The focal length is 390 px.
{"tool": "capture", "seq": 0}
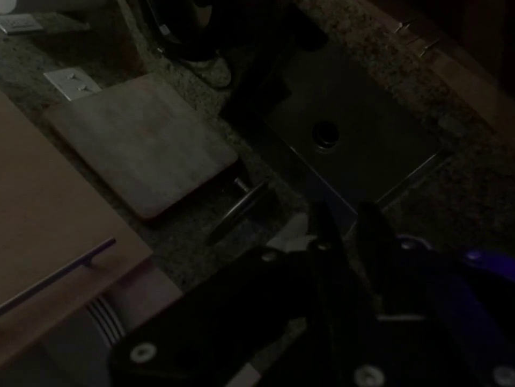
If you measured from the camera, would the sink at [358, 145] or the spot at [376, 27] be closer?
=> The spot at [376, 27].
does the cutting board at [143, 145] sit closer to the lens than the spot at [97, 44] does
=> Yes.
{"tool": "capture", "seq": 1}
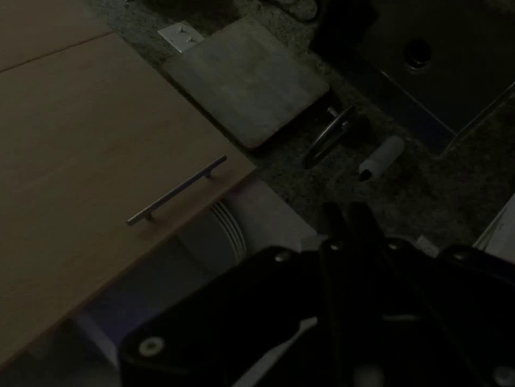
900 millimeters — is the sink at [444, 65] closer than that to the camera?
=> No.
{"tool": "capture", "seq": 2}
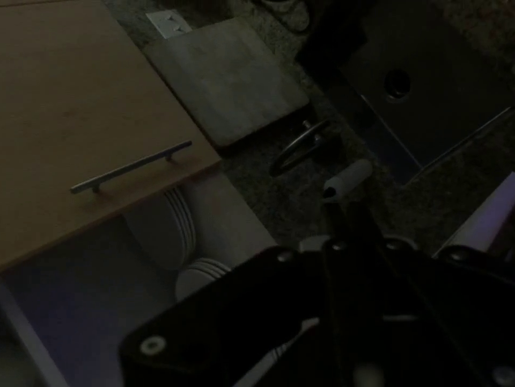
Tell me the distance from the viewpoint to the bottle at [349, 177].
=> 1124 millimeters.
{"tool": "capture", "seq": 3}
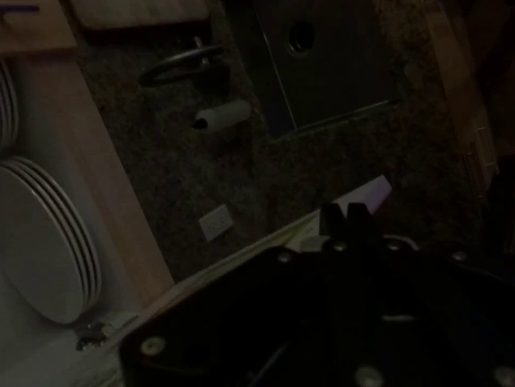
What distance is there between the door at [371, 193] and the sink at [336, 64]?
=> 837 millimeters.
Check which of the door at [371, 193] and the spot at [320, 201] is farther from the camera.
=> The spot at [320, 201].
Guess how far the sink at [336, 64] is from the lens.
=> 1106 millimeters.
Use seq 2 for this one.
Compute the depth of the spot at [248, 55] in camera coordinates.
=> 1283 millimeters.
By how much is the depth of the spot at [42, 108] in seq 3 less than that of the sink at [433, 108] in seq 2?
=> 597 millimeters.
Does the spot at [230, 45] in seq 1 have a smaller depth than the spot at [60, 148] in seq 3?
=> No.
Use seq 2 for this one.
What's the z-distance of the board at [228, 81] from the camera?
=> 1203 millimeters.
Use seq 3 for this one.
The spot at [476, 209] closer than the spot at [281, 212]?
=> Yes.
